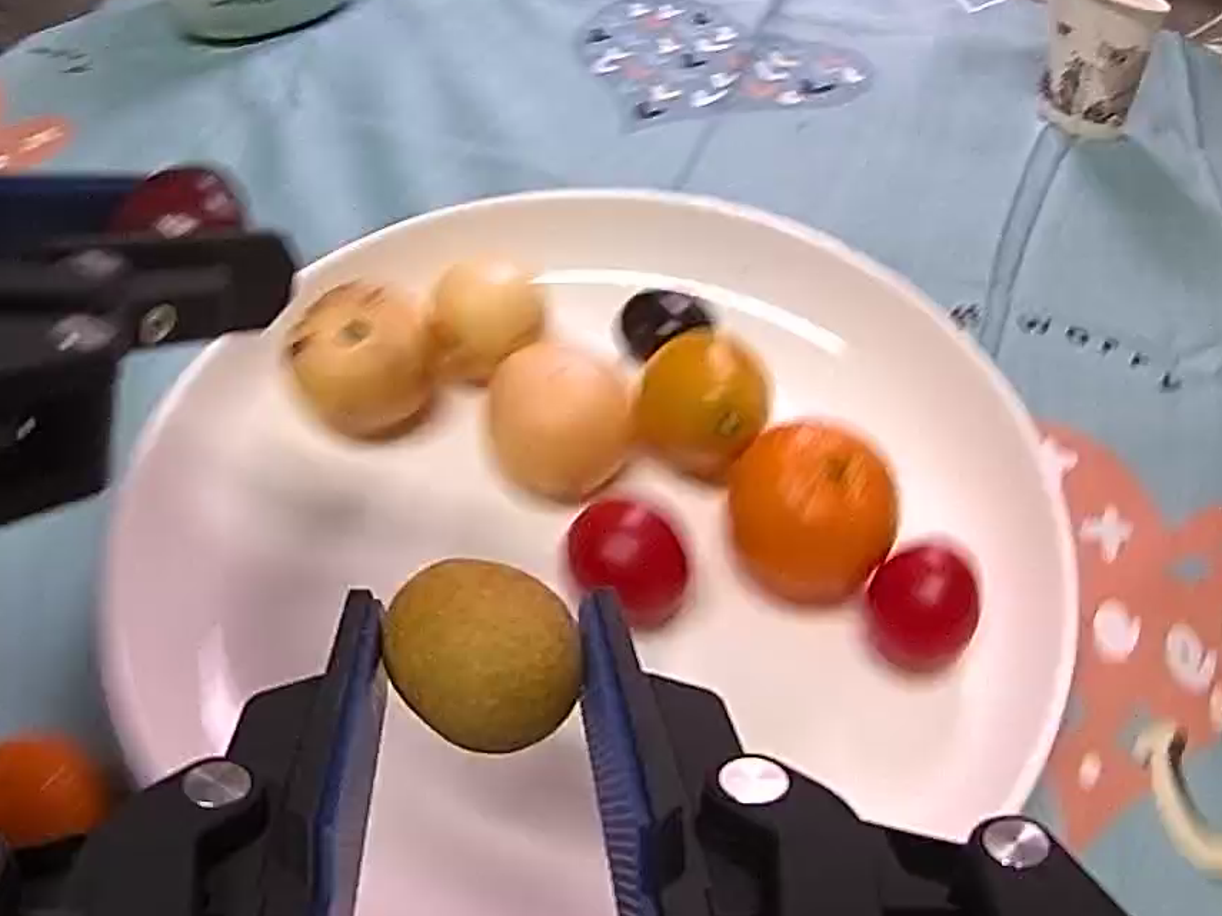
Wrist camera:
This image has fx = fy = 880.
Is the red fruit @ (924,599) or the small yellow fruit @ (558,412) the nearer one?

red fruit

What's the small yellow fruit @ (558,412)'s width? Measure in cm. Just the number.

4.2

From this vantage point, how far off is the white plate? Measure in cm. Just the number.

25.0

